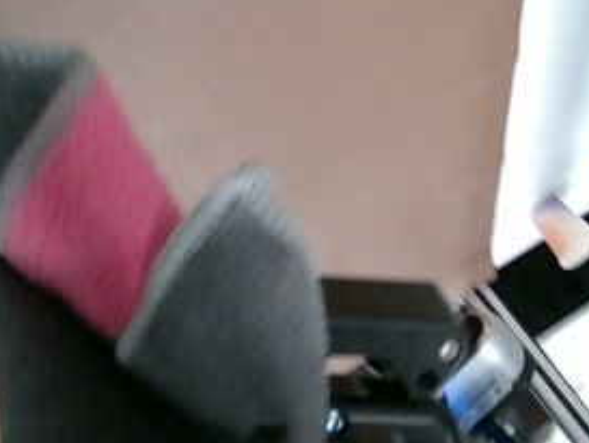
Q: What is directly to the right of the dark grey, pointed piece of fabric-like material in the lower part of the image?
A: A black mechanical part with visible screws is directly to the right of it.
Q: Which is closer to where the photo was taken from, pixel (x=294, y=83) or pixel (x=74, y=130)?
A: pixel (x=74, y=130)
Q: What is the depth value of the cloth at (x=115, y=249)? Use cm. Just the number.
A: 17.4
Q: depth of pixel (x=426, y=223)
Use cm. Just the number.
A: 101.5
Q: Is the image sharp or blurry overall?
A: Somewhat blurry
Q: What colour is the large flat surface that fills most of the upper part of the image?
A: The large flat surface is a light brown or tan colour.
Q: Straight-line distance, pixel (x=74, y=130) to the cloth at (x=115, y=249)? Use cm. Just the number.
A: 2.5
